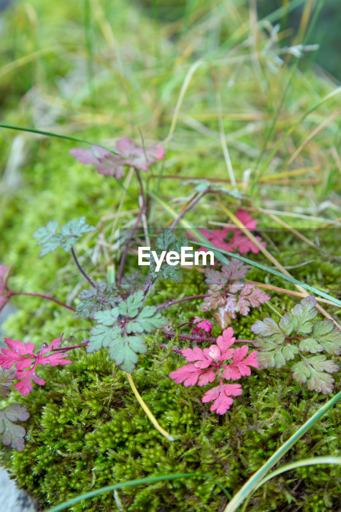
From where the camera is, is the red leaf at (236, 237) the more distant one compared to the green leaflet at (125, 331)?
Yes
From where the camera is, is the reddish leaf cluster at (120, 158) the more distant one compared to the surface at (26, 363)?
Yes
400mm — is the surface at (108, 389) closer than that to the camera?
Yes
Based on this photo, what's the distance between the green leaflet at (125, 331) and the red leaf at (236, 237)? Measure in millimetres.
96
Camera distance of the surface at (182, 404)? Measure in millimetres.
194
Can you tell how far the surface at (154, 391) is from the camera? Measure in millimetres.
198
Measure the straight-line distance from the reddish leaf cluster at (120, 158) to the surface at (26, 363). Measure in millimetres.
118
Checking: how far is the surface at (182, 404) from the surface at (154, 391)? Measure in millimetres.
15
